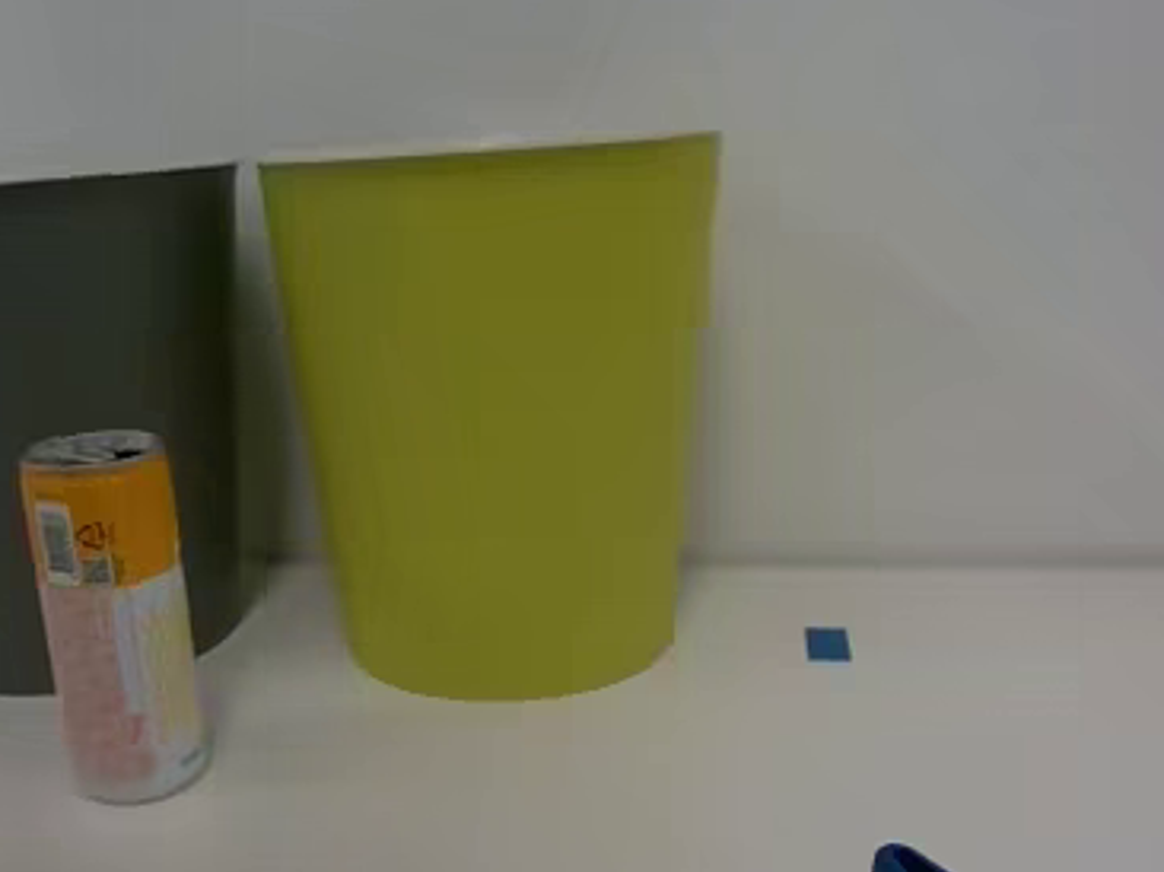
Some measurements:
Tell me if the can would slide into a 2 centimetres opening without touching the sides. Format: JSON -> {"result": false}
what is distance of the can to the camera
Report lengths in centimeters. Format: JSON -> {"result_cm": 44.7}
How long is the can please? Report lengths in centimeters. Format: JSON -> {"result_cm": 14.0}
